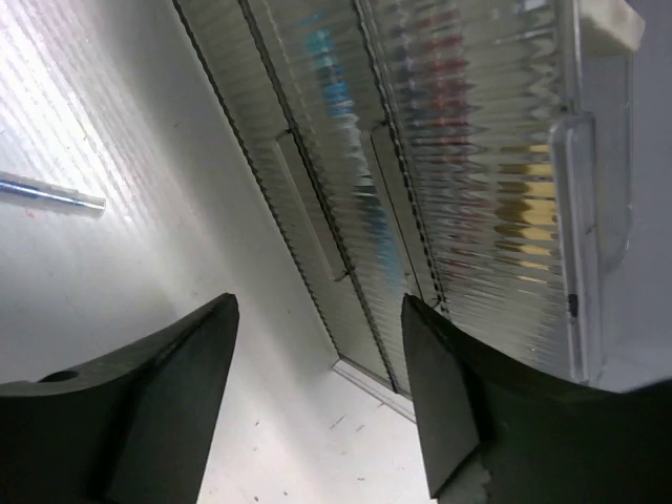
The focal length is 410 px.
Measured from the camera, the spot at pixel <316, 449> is 10.8 inches away.
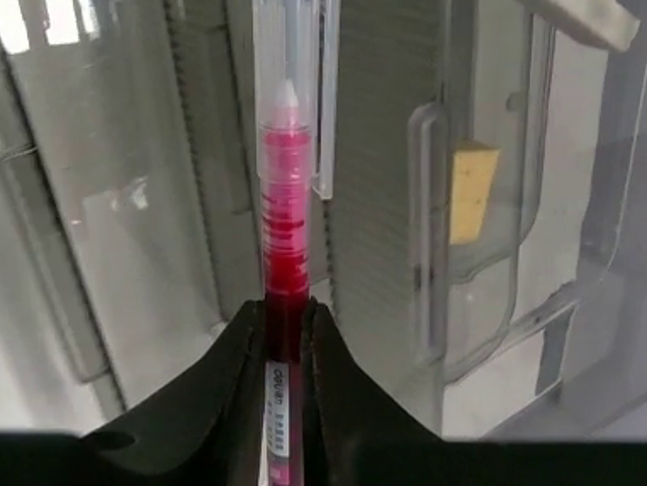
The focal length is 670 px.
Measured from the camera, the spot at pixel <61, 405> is 11.9 inches away.
